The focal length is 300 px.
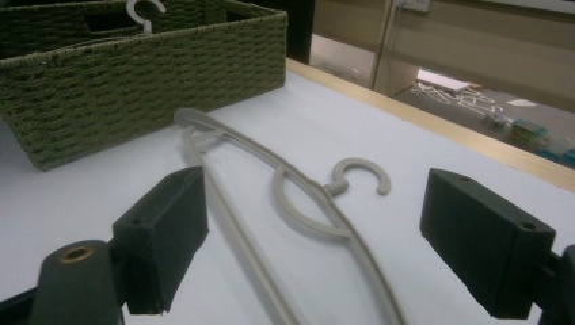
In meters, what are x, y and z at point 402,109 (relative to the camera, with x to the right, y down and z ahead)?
(0.202, -0.094, 0.516)

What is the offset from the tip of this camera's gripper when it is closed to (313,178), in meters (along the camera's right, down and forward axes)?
(0.022, 0.011, 0.221)

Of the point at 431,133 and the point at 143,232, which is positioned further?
the point at 431,133

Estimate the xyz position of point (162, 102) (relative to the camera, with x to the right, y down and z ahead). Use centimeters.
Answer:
(-16.4, -7.9, 38.6)

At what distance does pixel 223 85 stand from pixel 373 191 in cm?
27.0

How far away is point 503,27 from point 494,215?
5.432ft

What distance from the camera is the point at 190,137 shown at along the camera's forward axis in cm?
37.0

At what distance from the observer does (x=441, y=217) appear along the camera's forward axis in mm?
92

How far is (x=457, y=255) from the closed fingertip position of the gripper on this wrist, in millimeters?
53

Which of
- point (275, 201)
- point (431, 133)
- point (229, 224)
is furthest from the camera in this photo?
point (431, 133)

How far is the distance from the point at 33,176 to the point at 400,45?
5.856ft

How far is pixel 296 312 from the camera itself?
215 mm

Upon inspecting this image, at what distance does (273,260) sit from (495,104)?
238.9 cm

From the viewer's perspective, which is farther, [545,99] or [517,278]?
[545,99]

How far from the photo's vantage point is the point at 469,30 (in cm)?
140.1

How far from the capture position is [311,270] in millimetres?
242

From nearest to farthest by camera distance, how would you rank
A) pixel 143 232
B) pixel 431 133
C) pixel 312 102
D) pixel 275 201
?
pixel 143 232 < pixel 275 201 < pixel 431 133 < pixel 312 102

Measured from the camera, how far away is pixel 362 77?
7.551 ft

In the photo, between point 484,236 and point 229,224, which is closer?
point 484,236

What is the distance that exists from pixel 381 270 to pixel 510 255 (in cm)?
17.8

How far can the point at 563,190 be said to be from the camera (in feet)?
1.080

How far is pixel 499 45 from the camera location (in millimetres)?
1345

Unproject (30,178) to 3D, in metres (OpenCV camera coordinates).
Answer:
(-0.279, 0.017, 0.319)

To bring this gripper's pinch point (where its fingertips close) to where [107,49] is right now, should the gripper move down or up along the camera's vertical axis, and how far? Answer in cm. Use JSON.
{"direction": "up", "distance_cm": 12.9}

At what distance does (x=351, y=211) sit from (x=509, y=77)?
1524 millimetres

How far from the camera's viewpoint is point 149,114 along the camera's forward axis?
0.382 m

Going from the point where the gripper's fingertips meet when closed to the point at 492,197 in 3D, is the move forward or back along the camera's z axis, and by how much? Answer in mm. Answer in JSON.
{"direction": "back", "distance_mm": 33}
